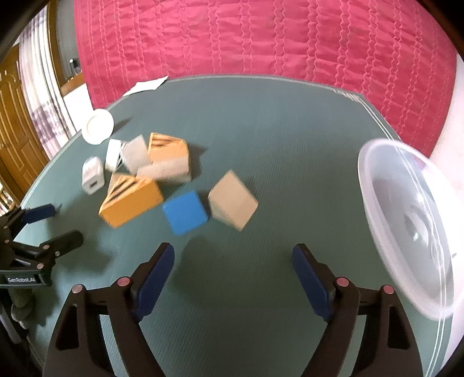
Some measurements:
1. If the robot pushed the tan block at pixel [233, 200] sideways toward the orange wedge, would it push to the right or left, as seen by the camera?
[A] right
[B] left
B
2. False or true: from the camera, it is false that the tan block at pixel [233, 200] is right of the orange wedge?
[A] true
[B] false
B
